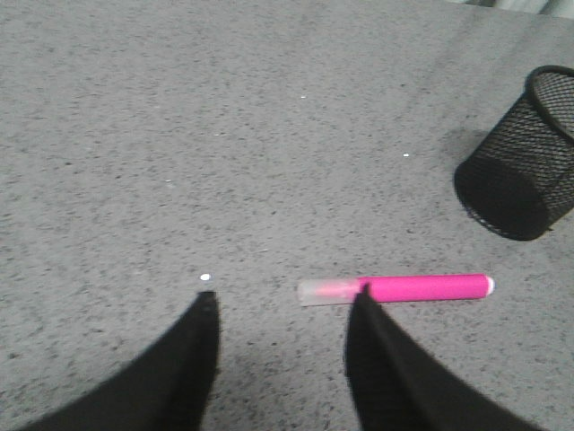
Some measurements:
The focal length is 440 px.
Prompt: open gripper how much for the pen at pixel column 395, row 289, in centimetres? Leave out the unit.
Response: 1.5

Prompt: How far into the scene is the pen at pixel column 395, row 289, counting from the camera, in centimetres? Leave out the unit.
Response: 26.9

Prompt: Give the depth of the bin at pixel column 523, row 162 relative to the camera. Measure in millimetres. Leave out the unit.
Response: 296

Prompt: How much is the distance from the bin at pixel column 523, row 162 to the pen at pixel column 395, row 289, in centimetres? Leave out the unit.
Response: 12.4

